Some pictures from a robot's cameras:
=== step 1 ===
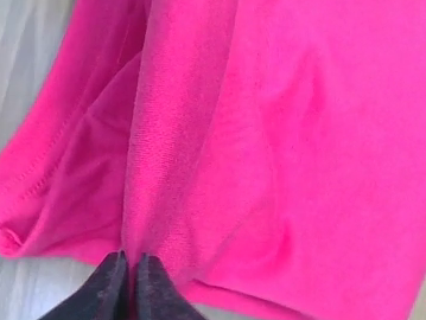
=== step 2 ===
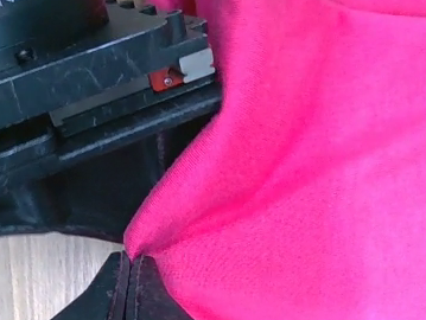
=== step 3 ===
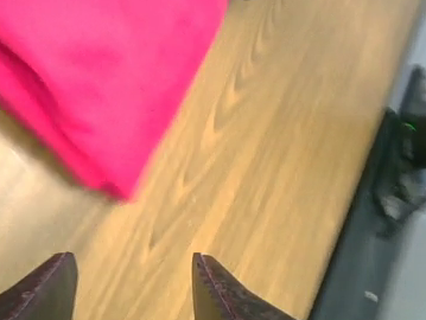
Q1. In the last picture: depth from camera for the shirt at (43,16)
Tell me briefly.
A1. Roughly 0.200 m.

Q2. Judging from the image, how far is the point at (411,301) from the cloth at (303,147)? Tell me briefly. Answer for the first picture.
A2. Roughly 0.102 m in a straight line.

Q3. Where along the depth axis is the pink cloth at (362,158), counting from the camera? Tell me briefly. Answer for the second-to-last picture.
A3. Somewhere near 0.183 m.

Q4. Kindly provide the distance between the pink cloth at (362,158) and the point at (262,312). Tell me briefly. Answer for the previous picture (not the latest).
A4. Close to 0.069 m.

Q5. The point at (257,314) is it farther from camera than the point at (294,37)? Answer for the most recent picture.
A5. no

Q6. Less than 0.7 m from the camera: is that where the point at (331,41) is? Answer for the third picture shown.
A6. yes

